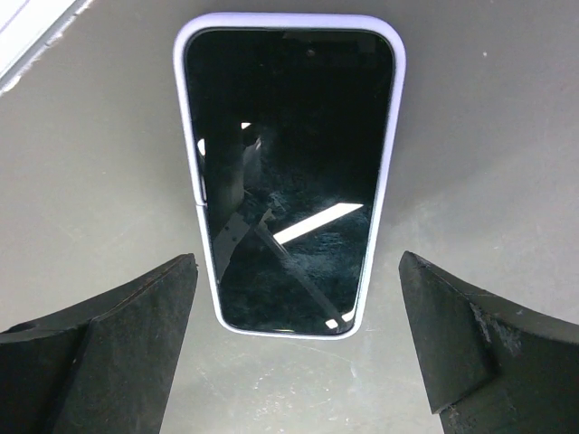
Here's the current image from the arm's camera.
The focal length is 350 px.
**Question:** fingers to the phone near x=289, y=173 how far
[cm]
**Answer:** 4 centimeters away.

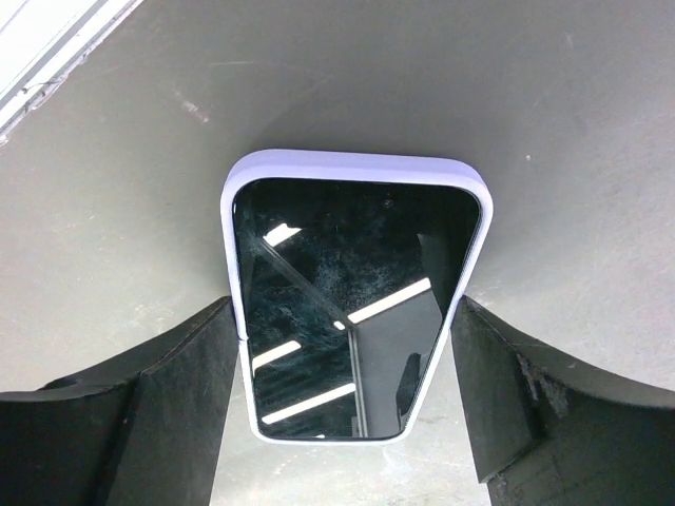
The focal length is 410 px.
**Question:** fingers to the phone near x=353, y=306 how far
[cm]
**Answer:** 1 centimeter away.

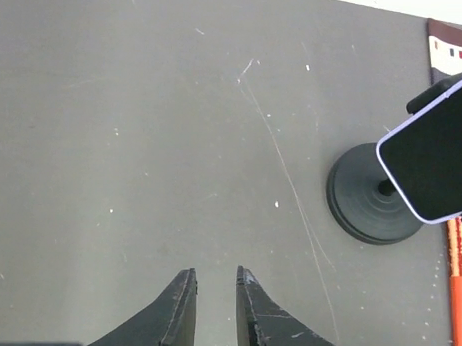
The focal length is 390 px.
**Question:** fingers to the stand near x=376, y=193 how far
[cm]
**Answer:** 33 centimeters away.

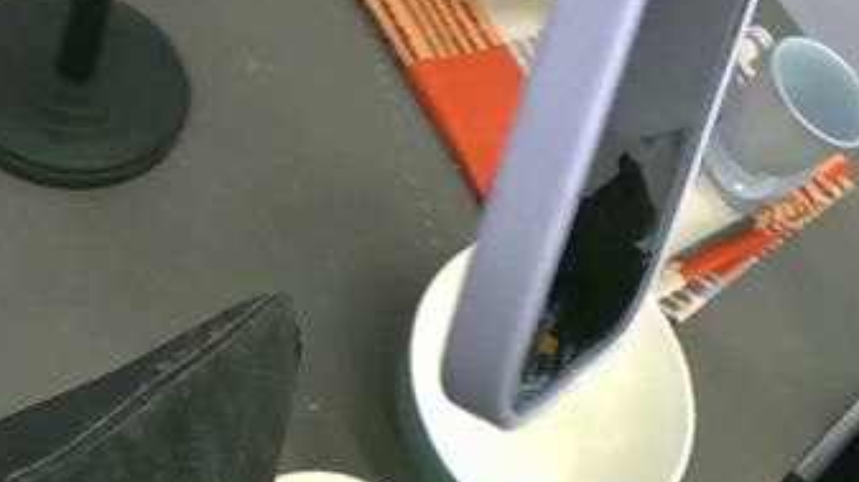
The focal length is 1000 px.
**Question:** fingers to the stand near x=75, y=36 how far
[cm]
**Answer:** 39 centimeters away.

